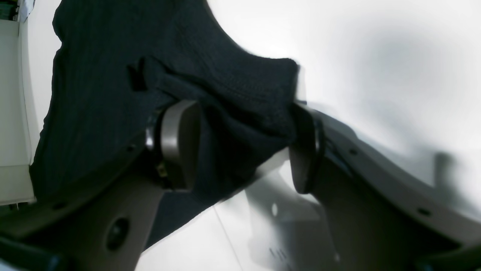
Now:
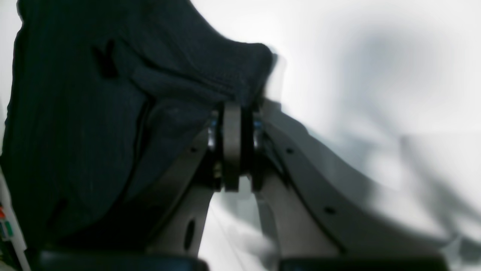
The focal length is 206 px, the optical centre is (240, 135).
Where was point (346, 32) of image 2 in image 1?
[415, 139]
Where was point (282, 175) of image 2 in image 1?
on the gripper
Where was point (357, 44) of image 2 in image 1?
[430, 154]
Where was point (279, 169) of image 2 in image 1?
on the gripper
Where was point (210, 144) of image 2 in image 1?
on the gripper
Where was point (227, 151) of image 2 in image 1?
on the gripper
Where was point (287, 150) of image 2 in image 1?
on the gripper
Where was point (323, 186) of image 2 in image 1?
on the gripper
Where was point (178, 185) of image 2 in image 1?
on the gripper
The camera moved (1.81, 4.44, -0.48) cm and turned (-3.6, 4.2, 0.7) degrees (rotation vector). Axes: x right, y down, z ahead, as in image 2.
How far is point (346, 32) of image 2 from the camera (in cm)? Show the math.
Match in image 1: (415, 139)
Lens distortion: small
Without the rotation = (415, 139) rotated by (3.6, -4.2, -0.7) degrees = (391, 124)
Disparity in y = 124 - 32 = 92 px
Pixels from centre = 124 - 135 = -11 px
Depth = (focal length * move down - pixels from centre * move ahead) / disparity = (206 * 4.44 - (-11) * (-0.48)) / 92 = (914.64 - 5.28) / 92 = 909.36 / 92 = 9.9 cm
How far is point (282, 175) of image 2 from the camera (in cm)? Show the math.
Match in image 1: it moves with the camera, so can't triangulate
Depth ~ 7.4 cm
